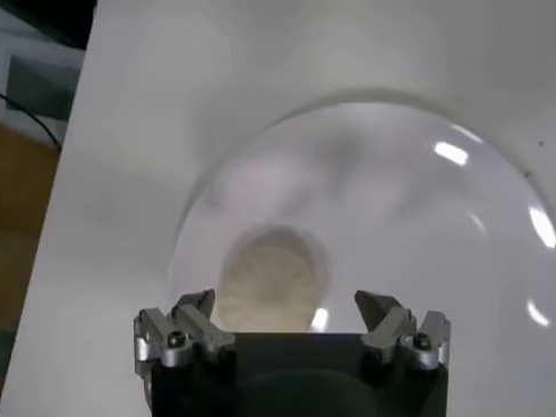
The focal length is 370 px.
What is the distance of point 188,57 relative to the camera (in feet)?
1.053

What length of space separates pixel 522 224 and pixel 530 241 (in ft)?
0.051

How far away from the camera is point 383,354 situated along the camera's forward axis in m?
0.145

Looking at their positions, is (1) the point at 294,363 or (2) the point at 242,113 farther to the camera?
(2) the point at 242,113

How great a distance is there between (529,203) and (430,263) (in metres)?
0.091

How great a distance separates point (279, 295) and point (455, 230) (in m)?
0.157

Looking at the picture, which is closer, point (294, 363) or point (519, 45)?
point (294, 363)

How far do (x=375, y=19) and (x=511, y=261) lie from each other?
23.5 centimetres

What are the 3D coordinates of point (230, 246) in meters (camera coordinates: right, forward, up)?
(-0.040, 0.306, -0.031)

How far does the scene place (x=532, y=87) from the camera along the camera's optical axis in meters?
0.323

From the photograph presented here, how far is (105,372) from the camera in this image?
1.008ft

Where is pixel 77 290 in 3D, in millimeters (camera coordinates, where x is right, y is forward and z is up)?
(-171, 310, -70)

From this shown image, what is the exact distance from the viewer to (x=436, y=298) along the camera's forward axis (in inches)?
12.26

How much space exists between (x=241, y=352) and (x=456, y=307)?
230mm

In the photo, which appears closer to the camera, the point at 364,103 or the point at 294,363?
the point at 294,363

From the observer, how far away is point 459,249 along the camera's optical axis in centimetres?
31.2

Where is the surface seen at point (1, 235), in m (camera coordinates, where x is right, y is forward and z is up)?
(-0.817, 1.066, -0.079)

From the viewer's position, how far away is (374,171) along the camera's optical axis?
311 mm

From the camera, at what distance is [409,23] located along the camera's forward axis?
32.4 cm

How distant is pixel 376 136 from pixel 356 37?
9.1 cm

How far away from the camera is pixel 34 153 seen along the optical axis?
1068mm
